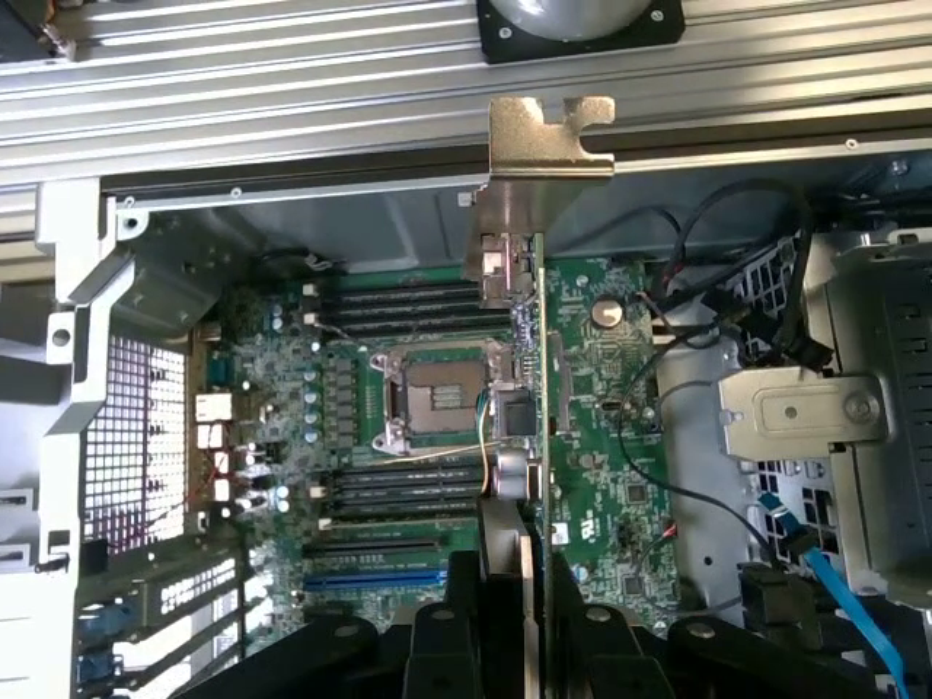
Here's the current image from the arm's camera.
Report the longest visible dimension of the silver bracket at x=784, y=414. Use mm. Format: JSON

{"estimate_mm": 83}

What's the distance to the motherboard at x=367, y=396 from the camera position? Use mm. Format: JSON

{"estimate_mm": 394}

Looking at the silver bracket at x=784, y=414, how wide is it? Use mm. Format: JSON

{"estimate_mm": 46}

I'd like the distance from the camera to the silver bracket at x=784, y=414. Use mm. Format: JSON

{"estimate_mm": 299}

